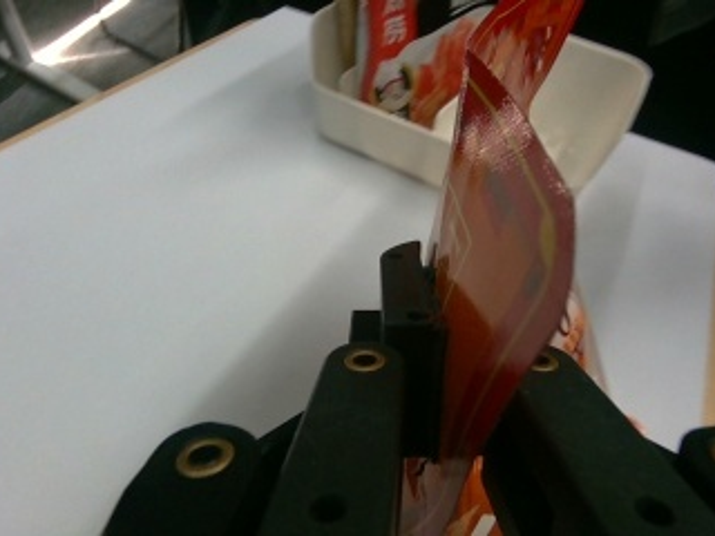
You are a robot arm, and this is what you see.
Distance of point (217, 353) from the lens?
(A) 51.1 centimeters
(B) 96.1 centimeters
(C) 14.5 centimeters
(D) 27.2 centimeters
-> D
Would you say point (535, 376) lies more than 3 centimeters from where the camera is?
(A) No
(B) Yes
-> B
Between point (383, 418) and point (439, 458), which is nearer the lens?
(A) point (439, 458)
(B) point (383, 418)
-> B
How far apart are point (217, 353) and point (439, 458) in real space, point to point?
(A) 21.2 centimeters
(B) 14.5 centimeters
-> A
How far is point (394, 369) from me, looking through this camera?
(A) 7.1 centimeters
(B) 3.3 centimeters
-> A
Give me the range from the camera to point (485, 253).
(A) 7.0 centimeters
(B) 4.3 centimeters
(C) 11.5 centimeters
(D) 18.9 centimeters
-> A
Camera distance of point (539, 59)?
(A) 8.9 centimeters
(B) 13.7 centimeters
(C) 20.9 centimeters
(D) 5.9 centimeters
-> B
